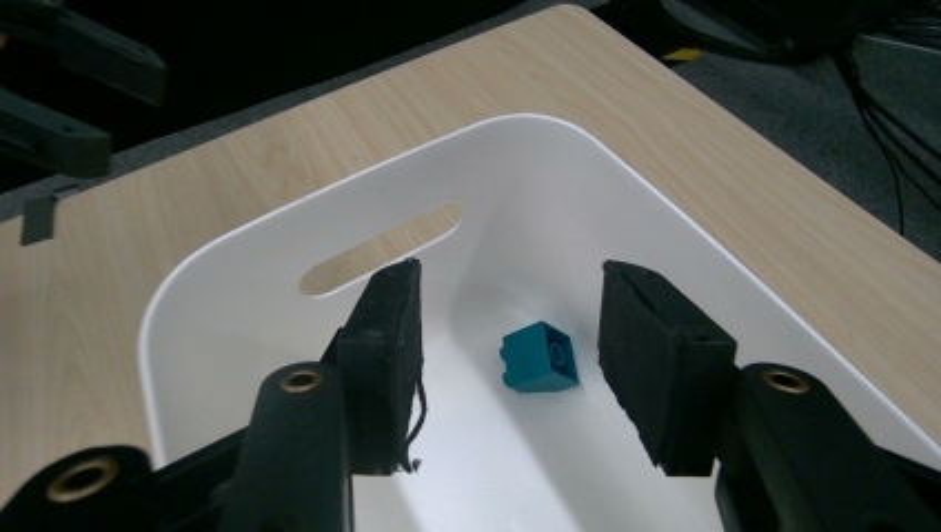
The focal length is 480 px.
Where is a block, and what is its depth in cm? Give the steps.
Location: (540, 357)
Endpoints: (503, 360), (573, 354)
Size in the image = sqrt((573 - 503)^2 + (360 - 354)^2) = 70 px
True size: about 4.1 cm
Distance = focal length * true size / size in the image = 480 * 4.1 / 70 = 28.1 cm
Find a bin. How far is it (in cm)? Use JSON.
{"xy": [223, 275], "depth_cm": 17.9}
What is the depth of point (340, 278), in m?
0.336
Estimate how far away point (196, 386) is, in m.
0.167
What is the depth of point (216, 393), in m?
0.179
